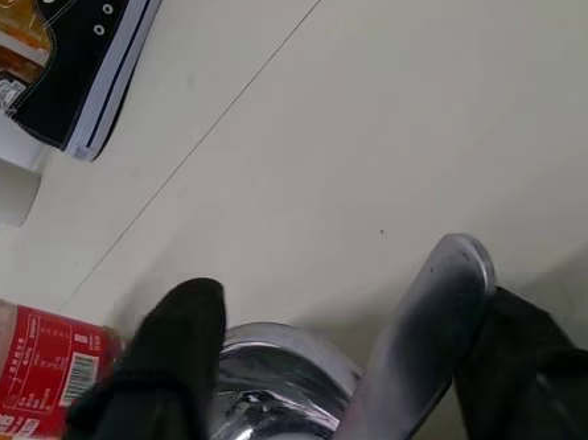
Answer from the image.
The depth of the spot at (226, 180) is 9.5in.
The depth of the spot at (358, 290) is 5.8in.
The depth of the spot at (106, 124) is 17.5in.
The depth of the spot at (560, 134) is 4.6in.
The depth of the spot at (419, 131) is 6.1in.
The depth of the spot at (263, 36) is 10.6in.
